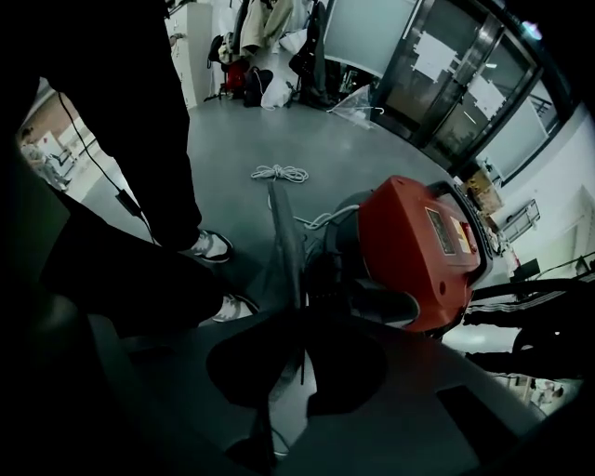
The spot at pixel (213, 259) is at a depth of 48.8 centimetres.
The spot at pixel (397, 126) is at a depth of 149.7 centimetres.
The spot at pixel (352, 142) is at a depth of 110.4 centimetres.
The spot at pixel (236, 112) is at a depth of 108.5 centimetres.
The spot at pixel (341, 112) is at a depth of 138.5 centimetres.
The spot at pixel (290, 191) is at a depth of 71.4 centimetres.
